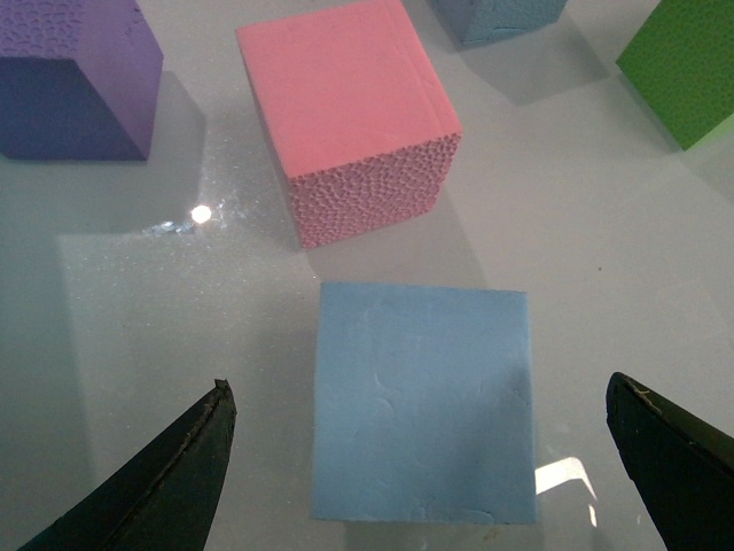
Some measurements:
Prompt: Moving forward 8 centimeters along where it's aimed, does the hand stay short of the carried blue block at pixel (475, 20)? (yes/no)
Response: Yes.

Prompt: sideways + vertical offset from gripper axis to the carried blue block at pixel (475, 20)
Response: Slide 4.4 centimeters to the right and 6.9 centimeters up.

